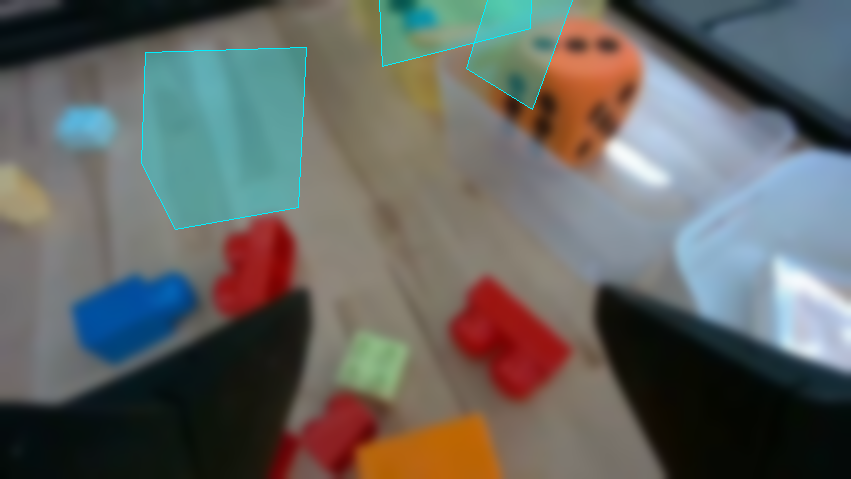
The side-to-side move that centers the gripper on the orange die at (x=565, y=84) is 3 inches to the right.
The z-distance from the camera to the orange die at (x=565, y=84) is 11 inches.
